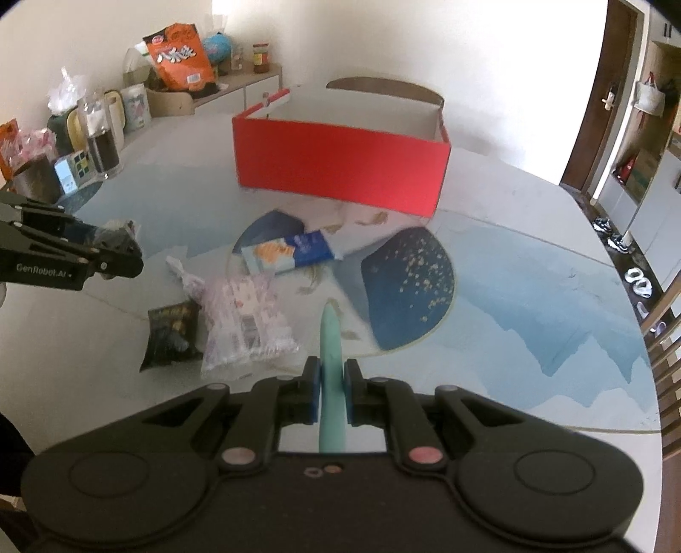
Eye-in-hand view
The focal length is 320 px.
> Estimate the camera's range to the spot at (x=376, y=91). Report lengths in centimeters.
102.9 cm
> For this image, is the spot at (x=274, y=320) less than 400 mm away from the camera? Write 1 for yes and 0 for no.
1
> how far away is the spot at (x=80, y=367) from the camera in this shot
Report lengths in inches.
8.6 in
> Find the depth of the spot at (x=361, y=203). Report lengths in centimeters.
40.9 cm
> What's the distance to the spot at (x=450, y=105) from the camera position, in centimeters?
104.2 cm
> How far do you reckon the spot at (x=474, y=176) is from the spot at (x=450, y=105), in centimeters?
77.8 cm
